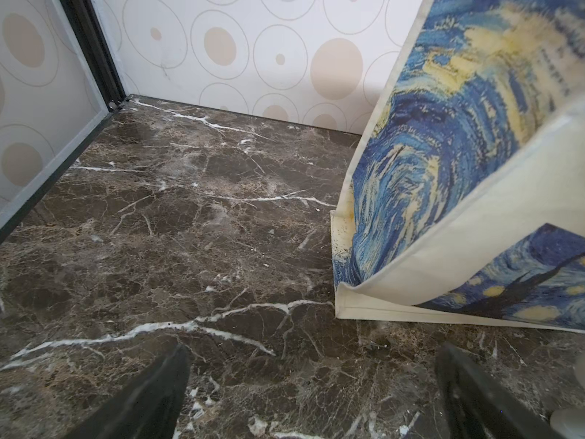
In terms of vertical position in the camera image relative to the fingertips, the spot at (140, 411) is further down.
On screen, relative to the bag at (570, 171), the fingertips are lower.
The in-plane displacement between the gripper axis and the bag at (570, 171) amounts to 4.6 in right and 2.2 in up.
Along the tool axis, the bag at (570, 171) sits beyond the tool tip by 1.8 in.
